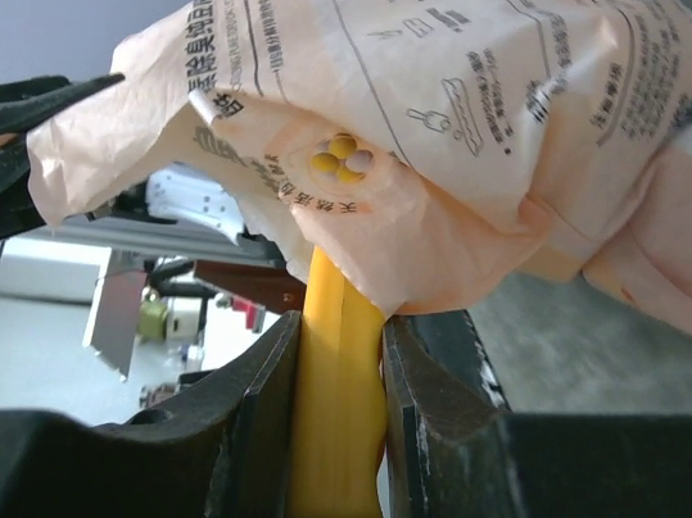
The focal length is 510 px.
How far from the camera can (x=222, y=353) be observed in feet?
6.865

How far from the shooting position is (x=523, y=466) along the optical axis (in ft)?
0.102

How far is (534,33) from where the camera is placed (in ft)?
0.486

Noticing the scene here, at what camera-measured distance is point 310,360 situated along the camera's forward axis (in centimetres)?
12.1

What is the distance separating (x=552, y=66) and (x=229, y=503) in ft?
0.471

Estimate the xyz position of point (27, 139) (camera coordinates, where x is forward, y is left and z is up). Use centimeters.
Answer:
(22.3, 13.9, 5.3)

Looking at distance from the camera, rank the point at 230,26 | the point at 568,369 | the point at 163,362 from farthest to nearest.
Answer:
the point at 163,362
the point at 568,369
the point at 230,26

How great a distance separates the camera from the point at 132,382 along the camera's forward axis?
297.0 cm

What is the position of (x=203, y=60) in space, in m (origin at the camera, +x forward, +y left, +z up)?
(0.156, 0.044, 0.061)

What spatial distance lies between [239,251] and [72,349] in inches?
105.98

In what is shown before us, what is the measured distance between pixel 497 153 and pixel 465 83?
0.070 feet

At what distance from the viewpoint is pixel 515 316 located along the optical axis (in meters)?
0.312

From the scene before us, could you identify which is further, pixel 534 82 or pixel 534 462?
pixel 534 82

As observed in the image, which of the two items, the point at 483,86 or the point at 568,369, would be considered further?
the point at 568,369

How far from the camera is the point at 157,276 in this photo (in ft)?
4.624

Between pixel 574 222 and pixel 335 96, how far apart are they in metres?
0.094

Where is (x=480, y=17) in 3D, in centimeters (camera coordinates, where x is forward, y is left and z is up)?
(15.2, -4.1, 7.4)

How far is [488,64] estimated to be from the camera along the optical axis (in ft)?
0.468

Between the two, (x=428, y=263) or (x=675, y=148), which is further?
(x=675, y=148)

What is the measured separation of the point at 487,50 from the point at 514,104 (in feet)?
0.057

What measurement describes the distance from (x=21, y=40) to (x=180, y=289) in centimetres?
92.8

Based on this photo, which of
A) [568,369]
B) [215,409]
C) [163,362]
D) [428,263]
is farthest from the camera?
[163,362]

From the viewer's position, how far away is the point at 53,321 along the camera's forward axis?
10.176ft
